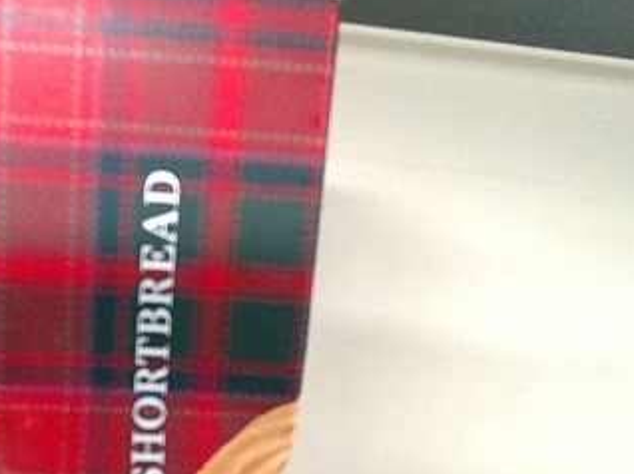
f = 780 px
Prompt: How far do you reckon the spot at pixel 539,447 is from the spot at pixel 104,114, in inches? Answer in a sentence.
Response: From the spot at pixel 539,447 to the spot at pixel 104,114 it is 11.9 inches.

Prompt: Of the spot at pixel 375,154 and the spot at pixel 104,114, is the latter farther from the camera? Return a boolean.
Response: False

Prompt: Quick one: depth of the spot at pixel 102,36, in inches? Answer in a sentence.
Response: The estimated depth of the spot at pixel 102,36 from the camera is 3.4 inches.

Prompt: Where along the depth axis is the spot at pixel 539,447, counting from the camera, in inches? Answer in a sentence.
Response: In camera coordinates, the spot at pixel 539,447 has a depth of 13.5 inches.

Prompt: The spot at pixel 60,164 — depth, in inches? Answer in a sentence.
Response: The camera is separated from the spot at pixel 60,164 by 3.4 inches.

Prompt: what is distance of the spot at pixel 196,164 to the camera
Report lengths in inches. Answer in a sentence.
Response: Measured from the camera, the spot at pixel 196,164 is 3.5 inches away.

